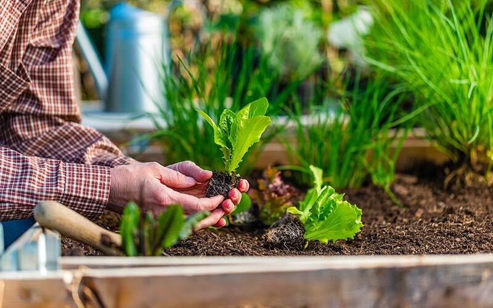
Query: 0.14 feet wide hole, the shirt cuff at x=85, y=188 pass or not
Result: nope
